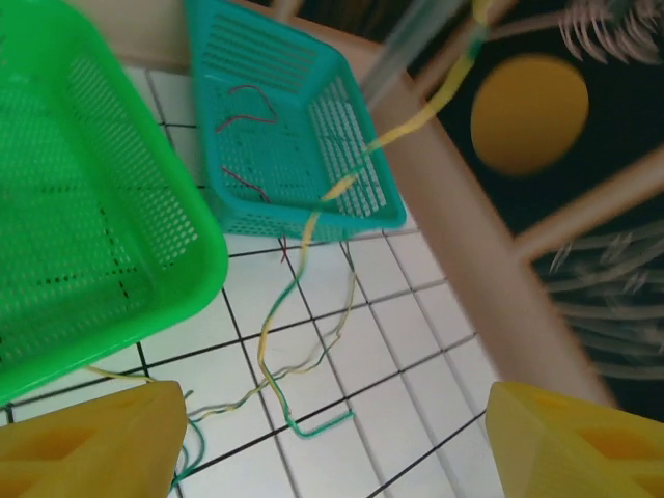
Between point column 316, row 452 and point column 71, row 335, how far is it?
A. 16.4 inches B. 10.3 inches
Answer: B
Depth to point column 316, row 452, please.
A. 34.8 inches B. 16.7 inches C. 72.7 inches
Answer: B
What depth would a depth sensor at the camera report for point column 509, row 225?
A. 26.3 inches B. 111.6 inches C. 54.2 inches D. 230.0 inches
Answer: A
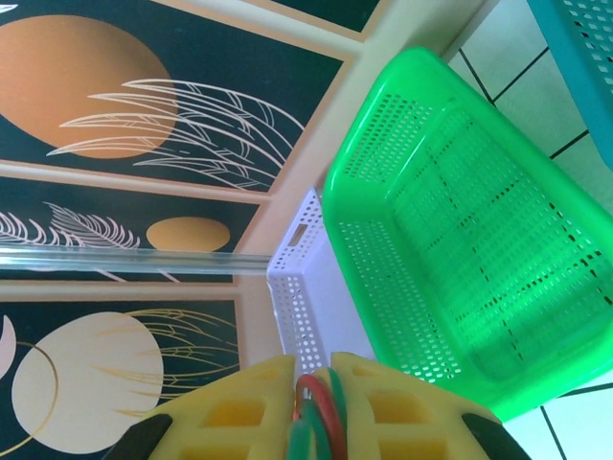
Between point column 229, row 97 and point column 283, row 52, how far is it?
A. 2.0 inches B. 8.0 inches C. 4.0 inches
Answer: C
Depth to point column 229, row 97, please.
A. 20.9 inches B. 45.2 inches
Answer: A
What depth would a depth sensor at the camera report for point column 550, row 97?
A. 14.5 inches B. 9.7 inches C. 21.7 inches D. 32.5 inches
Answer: A
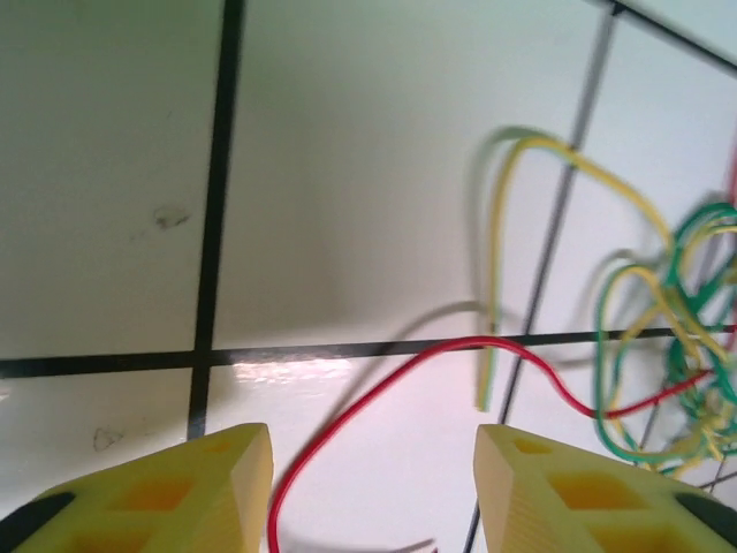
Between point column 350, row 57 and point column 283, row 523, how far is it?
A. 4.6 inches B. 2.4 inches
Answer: A
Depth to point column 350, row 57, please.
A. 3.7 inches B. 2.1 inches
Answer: A
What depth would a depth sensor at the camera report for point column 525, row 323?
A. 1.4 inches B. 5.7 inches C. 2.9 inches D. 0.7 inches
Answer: B
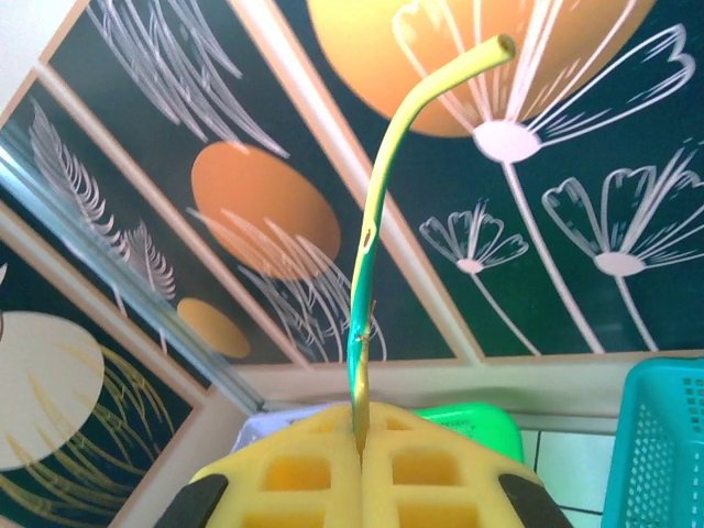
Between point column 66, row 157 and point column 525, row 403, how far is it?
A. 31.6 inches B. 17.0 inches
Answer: A
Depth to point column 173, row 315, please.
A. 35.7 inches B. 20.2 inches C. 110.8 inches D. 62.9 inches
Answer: A
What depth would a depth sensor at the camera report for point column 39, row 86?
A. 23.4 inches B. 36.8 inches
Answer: A
